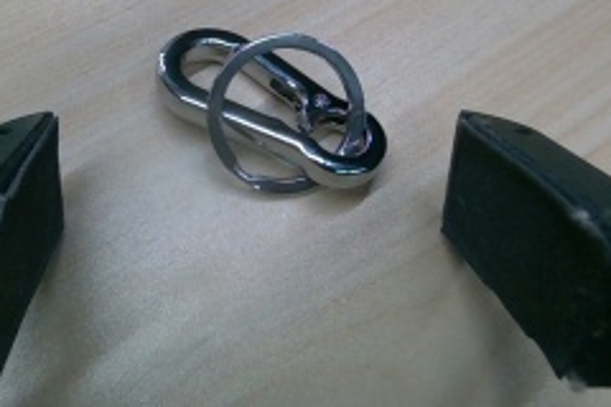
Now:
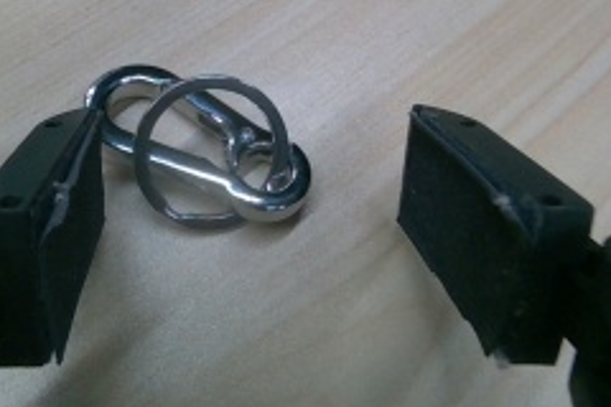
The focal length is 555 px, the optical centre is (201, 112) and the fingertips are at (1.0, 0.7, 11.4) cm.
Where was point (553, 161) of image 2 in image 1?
out of view
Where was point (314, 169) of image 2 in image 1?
[388, 141]
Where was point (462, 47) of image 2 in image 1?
[544, 34]
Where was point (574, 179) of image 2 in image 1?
out of view
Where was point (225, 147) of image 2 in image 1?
[298, 112]
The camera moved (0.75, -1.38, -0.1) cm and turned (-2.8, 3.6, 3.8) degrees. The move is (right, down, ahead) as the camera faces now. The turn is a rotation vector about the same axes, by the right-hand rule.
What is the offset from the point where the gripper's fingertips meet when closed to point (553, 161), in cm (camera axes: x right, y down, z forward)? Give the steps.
Match in image 1: out of view, so can't triangulate
Depth by eye ≈ 12.2 cm
Right of the camera = (x - centre x) * depth / focal length = (553 - 201) * 12.2 / 555 = 7.7 cm
Down from the camera = (y - centre y) * depth / focal length = (161 - 112) * 12.2 / 555 = 1.1 cm
Offset = (right, down, depth) - fingertips = (7.7, 1.1, 12.2) - (1.0, 0.7, 11.4) = (6.7, 0.4, 0.8) cm
If I closed now, would that point be between the fingertips? no
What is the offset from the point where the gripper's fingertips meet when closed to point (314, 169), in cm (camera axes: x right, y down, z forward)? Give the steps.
Match in image 1: (388, 141)
Lens distortion: small
With the camera's turn undone = (388, 141) rotated by (2.8, -3.6, -3.8) degrees = (350, 103)
Disparity in y = 103 - 169 = -66 px
Pixels from centre = 103 - 112 = -9 px
Depth = (focal length * move down - pixels from centre * move ahead) / disparity = (555 * (-1.38) - (-9) * (-0.1)) / (-66) = (-765.9 - 0.9) / (-66) = -766.8 / (-66) = 11.6 cm
Right of the camera = (x - centre x) * depth / focal length = (314 - 201) * 11.6 / 555 = 2.4 cm
Down from the camera = (y - centre y) * depth / focal length = (169 - 112) * 11.6 / 555 = 1.2 cm
Offset = (right, down, depth) - fingertips = (2.4, 1.2, 11.6) - (1.0, 0.7, 11.4) = (1.4, 0.5, 0.2) cm
If I closed now, would that point be between the fingertips? yes
